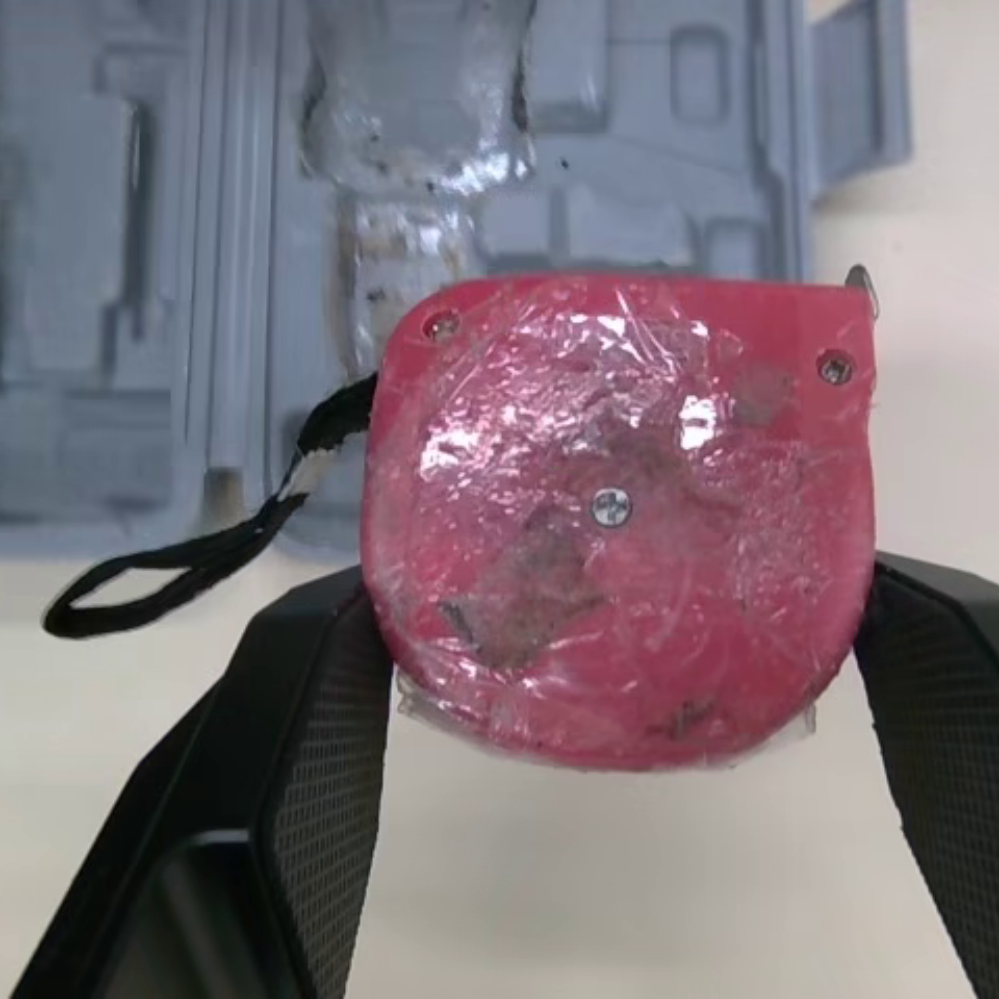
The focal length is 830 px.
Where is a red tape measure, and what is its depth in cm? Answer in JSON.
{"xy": [621, 540], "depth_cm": 9.0}
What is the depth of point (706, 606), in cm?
8.9
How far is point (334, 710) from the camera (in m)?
0.08
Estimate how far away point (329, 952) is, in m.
0.07
